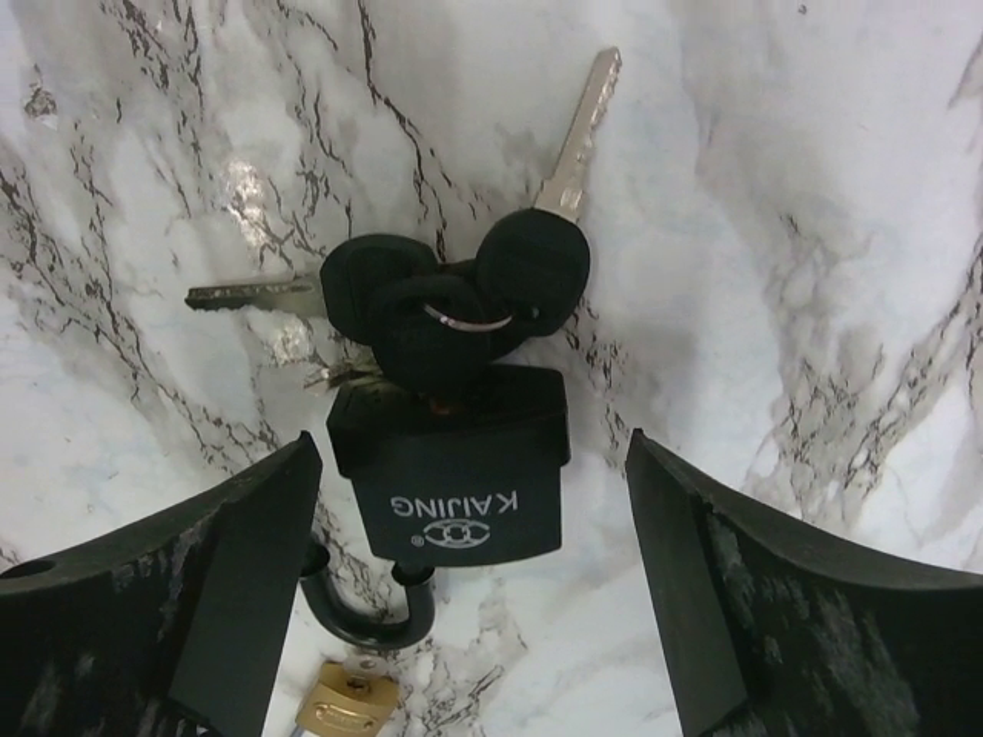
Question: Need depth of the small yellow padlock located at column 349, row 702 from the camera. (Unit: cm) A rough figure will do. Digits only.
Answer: 21

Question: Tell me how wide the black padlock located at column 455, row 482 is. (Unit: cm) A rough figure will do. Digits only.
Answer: 5

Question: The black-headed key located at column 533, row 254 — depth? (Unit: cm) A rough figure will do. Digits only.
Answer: 13

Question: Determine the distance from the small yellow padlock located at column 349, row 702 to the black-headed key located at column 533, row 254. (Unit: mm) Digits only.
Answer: 171

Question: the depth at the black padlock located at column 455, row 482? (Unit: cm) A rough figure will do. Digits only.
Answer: 14

